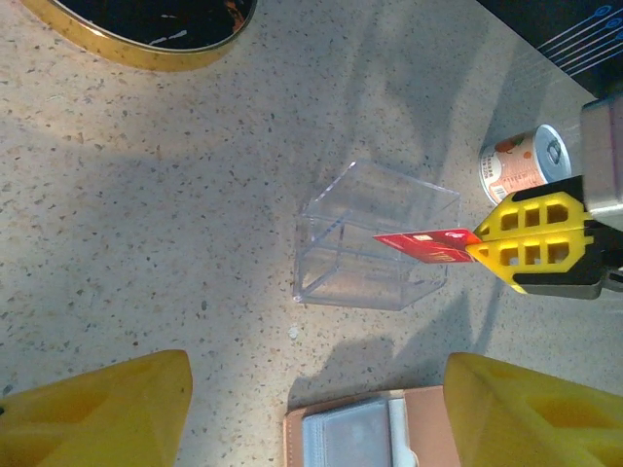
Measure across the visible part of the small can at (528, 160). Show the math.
Physical size ≈ 9.8 cm
Endpoints: (480, 178), (566, 147)
Size in pixels = √((566 − 480)² + (178 − 147)²) = 91 px
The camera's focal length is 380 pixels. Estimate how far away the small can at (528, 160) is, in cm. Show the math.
Depth = focal length × physical size ÷ size in pixels = 380 × 9.8 ÷ 91 = 40.9 cm
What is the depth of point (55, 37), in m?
0.203
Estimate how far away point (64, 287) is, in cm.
18.6
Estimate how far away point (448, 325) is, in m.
0.343
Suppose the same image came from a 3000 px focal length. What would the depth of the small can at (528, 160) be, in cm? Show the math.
Depth = focal length × physical size ÷ size in pixels = 3000 × 9.8 ÷ 91 = 323.1 cm
